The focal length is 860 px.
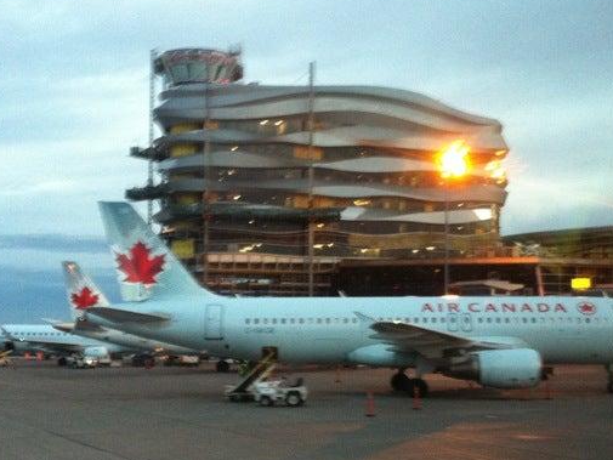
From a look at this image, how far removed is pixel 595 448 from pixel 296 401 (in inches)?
451

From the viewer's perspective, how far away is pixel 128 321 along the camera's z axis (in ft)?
95.5

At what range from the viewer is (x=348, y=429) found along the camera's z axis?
19.1 m

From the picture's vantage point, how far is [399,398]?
92.6 ft

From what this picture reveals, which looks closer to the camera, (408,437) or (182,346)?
(408,437)

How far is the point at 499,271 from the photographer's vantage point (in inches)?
3022

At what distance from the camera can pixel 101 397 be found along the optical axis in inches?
1172

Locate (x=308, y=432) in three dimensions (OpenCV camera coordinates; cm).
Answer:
(5, 439, 1844)

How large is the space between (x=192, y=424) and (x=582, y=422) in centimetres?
926

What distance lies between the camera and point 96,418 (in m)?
22.2

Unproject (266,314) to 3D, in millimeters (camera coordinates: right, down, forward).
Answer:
(-1403, 2981, 29947)

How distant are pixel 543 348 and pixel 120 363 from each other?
122ft

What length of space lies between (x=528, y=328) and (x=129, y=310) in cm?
1367

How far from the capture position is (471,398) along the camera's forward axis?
91.6 feet

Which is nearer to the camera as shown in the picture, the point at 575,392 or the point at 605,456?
the point at 605,456

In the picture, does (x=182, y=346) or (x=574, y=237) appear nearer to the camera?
(x=182, y=346)

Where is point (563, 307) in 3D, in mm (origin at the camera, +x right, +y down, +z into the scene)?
(8950, 2704, 29506)

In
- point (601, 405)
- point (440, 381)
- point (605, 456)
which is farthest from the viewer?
point (440, 381)

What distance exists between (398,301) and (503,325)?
152 inches

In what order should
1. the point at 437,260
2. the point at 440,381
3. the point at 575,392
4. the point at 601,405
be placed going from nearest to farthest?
the point at 601,405, the point at 575,392, the point at 440,381, the point at 437,260

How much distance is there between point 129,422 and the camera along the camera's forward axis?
20.9 meters

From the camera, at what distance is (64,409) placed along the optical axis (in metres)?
24.9

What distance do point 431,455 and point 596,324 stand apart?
16.1 meters
